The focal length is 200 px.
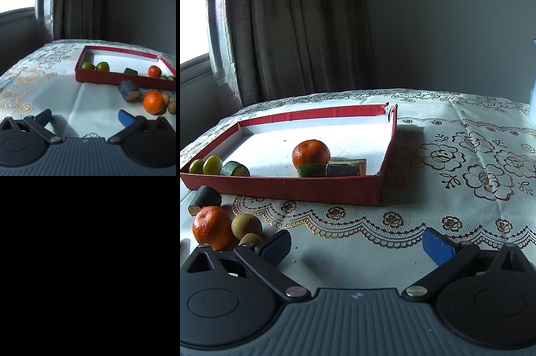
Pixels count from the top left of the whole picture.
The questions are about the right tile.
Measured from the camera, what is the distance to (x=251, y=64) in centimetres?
63.1

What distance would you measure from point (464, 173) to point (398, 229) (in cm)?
11.0

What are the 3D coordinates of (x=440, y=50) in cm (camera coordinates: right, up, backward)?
(44.8, 69.2, -89.6)

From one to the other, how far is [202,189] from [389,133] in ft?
0.868

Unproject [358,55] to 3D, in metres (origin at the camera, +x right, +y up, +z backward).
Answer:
(0.005, 0.743, -1.095)

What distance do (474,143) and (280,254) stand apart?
0.935 ft

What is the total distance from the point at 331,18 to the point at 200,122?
85.7 cm

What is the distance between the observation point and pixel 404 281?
0.420 feet

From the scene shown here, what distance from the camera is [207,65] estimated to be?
0.613m

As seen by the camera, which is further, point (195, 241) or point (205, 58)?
point (205, 58)

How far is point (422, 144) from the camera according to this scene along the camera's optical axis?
10.88 inches

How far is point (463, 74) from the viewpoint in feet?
2.946

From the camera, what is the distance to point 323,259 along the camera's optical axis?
149 millimetres

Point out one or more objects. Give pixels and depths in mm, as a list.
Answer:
- flowered tablecloth [468, 170]: 217 mm
- green chunk [235, 170]: 217 mm
- red tray [282, 186]: 192 mm

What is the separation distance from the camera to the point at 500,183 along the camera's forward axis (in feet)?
0.628

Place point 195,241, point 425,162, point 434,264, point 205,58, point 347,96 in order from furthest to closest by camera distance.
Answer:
point 205,58, point 347,96, point 425,162, point 195,241, point 434,264

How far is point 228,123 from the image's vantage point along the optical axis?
0.519 metres

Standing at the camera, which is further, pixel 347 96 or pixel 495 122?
pixel 347 96
